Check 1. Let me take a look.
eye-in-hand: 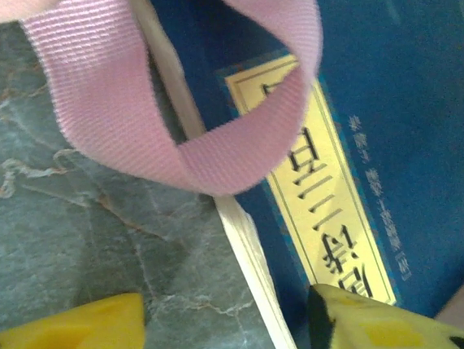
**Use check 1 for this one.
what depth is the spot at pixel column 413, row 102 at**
~0.125 m

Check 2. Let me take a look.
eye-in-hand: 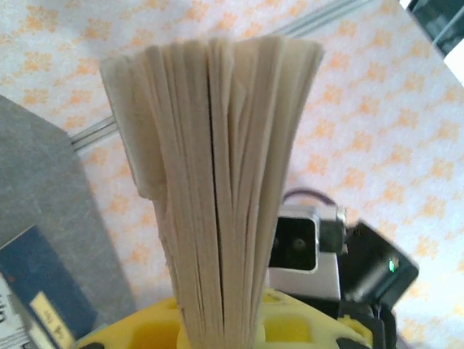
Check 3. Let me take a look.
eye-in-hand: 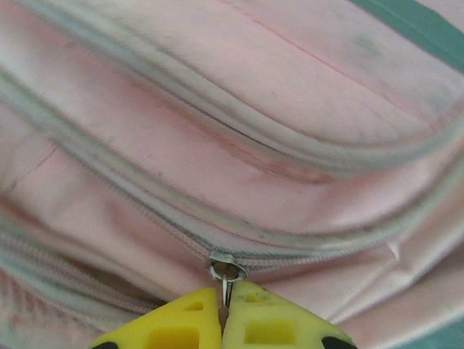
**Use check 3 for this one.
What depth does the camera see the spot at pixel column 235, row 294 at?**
~0.082 m

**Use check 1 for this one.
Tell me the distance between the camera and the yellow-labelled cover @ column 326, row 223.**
~0.109 m

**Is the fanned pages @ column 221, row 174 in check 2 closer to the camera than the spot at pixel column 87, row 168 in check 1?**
yes

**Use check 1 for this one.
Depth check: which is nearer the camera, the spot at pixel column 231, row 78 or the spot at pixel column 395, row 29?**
the spot at pixel column 231, row 78

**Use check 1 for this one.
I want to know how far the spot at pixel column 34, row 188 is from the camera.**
~0.080 m

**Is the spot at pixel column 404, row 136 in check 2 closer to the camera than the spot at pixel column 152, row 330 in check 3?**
no

